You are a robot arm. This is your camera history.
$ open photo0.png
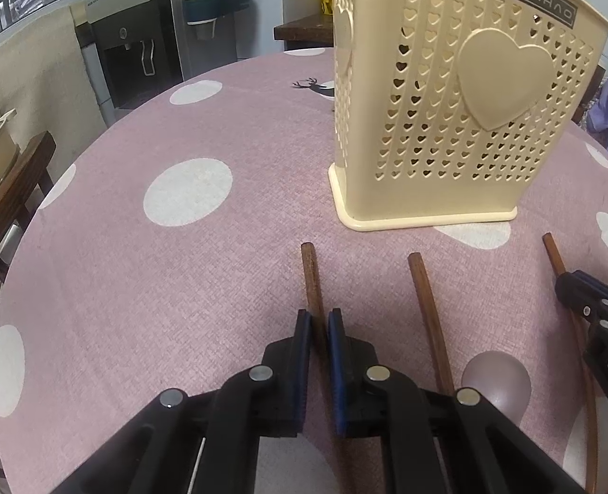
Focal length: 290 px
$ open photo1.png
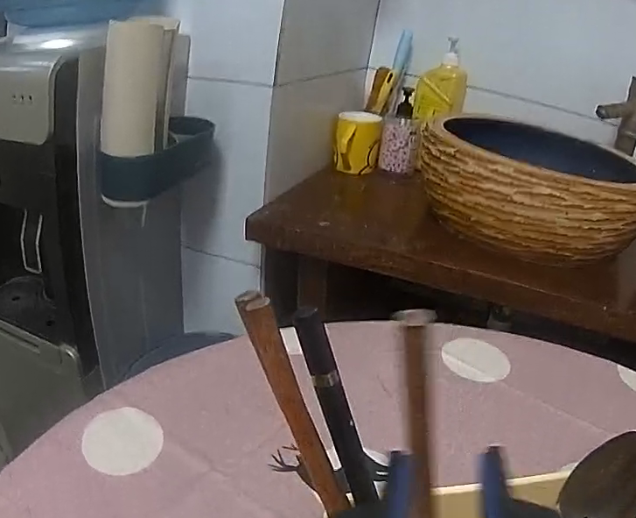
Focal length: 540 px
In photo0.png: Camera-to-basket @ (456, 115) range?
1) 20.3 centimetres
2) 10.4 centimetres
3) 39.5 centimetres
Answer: 2
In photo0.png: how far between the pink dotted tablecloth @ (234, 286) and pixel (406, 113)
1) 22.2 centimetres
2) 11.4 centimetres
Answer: 2
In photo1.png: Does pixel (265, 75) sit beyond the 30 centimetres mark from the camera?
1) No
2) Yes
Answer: 2
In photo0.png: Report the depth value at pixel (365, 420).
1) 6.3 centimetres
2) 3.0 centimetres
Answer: 1
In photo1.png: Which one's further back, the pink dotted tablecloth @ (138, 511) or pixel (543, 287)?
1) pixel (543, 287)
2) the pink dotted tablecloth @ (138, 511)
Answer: 1
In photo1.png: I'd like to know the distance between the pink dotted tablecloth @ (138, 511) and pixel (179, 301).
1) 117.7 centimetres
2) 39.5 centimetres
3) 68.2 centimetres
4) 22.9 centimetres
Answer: 3
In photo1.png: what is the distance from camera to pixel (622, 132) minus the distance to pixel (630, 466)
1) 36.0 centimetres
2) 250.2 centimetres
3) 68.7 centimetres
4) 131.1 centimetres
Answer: 3
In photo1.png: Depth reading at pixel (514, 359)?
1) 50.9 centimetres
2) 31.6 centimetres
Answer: 1
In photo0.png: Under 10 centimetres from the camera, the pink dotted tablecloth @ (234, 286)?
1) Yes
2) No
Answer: 2
